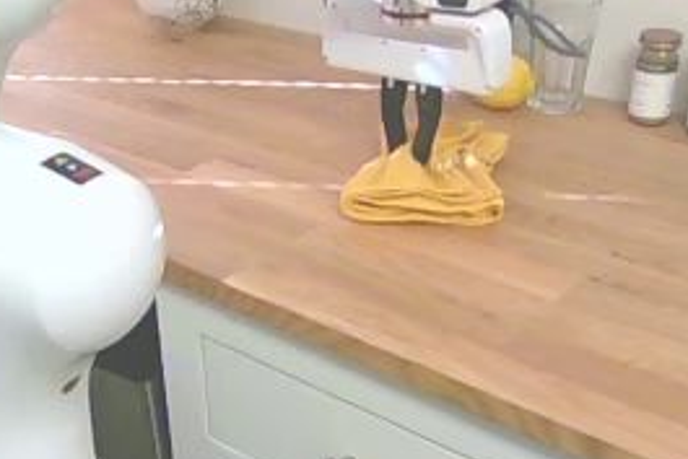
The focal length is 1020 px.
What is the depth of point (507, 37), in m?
0.96
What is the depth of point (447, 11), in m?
0.94
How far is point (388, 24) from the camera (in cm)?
100.0
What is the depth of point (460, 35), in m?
0.96
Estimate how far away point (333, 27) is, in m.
1.04
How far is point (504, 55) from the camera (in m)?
0.96
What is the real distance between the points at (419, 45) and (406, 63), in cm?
2.4
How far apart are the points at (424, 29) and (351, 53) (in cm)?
9.0
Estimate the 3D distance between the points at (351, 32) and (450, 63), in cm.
11.6
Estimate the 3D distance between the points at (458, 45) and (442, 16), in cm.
3.2
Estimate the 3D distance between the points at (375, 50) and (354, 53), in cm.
2.6
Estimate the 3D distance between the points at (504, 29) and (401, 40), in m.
0.10
